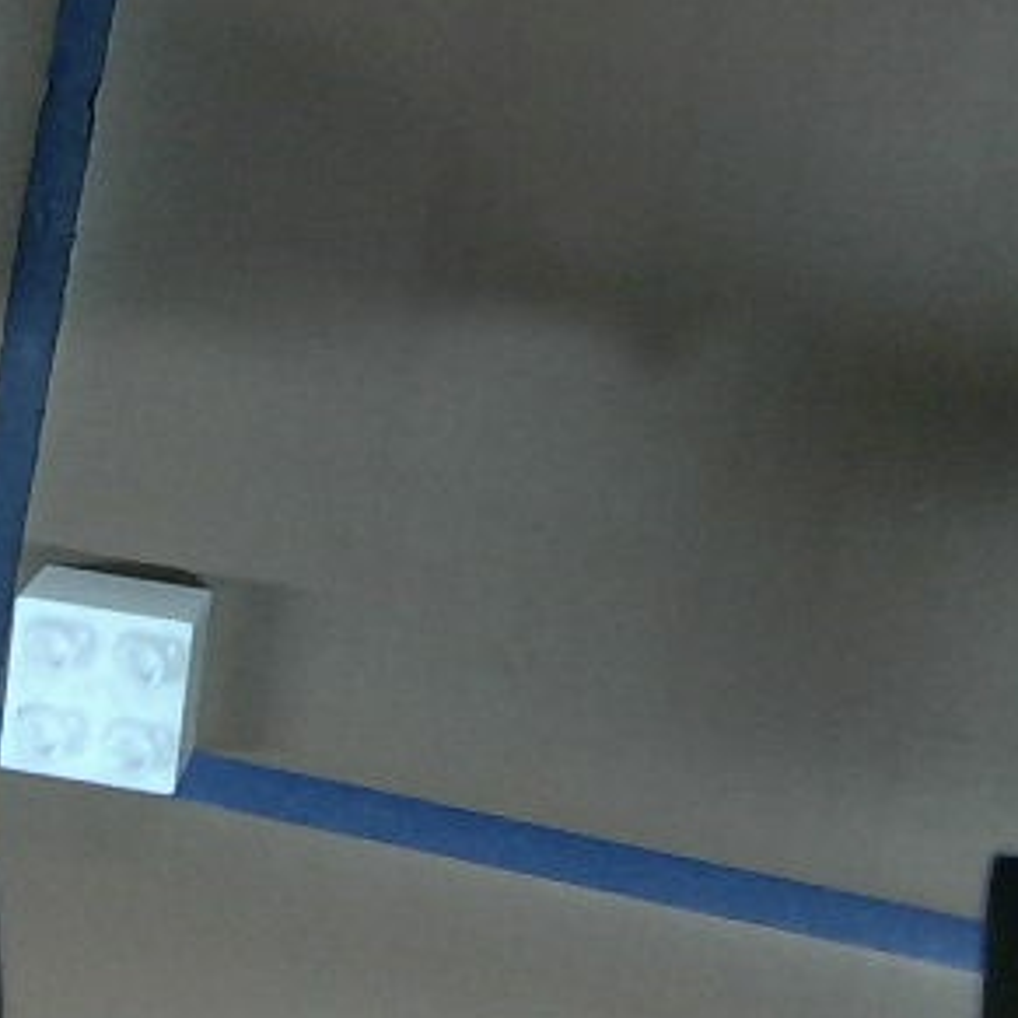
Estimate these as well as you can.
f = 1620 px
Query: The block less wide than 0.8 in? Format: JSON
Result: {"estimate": false}
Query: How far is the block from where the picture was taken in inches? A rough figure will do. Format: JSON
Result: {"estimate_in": 11}
